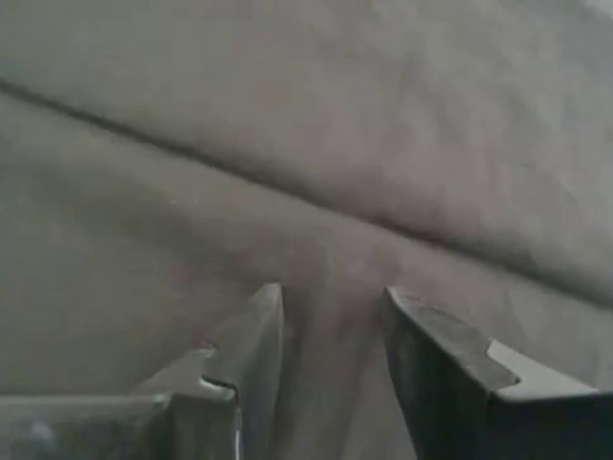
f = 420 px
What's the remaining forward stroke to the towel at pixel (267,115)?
3.9 cm along the approach axis.
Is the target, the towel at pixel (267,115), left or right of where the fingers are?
Easy: left.
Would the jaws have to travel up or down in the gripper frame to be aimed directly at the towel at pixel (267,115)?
It's up in the gripper's frame.
